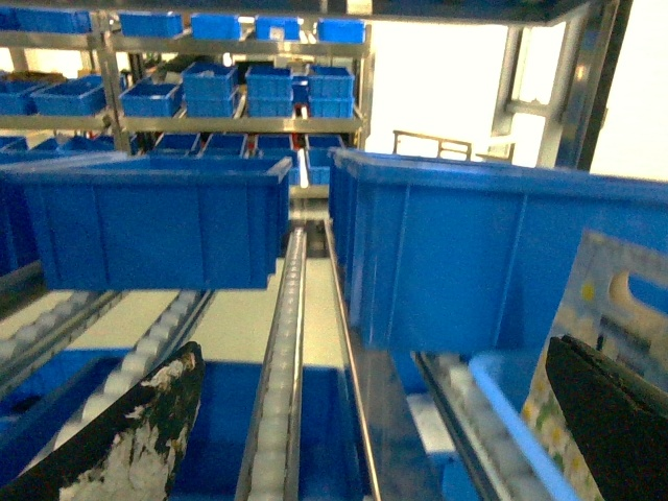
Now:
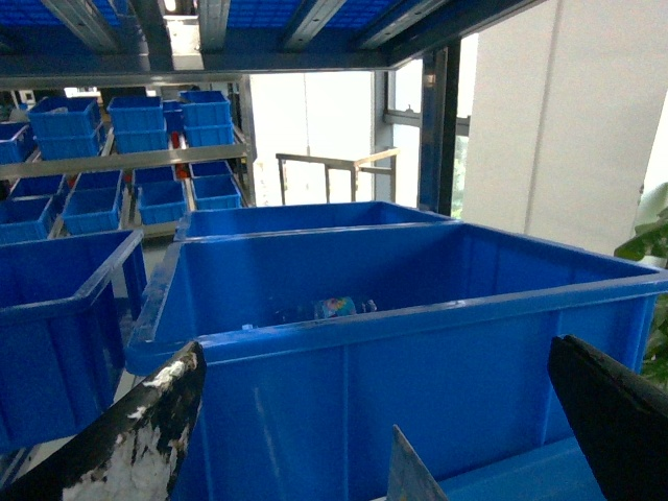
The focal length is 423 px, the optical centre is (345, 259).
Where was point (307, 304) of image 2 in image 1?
hidden
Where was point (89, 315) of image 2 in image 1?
[274, 191]
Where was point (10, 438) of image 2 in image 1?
[202, 282]
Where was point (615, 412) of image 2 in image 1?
on the gripper
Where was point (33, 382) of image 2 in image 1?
[226, 238]
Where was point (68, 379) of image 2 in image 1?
[250, 241]
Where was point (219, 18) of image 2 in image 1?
out of view
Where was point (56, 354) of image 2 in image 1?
[247, 217]
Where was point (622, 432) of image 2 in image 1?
on the gripper
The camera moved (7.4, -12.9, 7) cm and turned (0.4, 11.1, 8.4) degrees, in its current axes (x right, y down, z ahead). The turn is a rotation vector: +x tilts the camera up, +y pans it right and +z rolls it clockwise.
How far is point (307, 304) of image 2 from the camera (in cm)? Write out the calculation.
Same point in image 1: hidden, so can't triangulate
Depth by eye ~ 64.3 cm
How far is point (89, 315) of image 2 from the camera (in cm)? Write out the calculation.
Same point in image 1: (274, 191)
Lens distortion: small
Corrected for the turn = (274, 191) rotated by (-0.4, -11.1, -8.4) degrees = (176, 208)
Parallax in y = 208 - 315 = -107 px
Pixels from centre = 208 - 259 = -51 px
Depth = (focal length * move down - pixels from centre * move ahead) / parallax = (423 * (-12.9) - (-51) * 7) / (-107) = (-5456.7 - (-357)) / (-107) = -5099.7 / (-107) = 47.7 cm
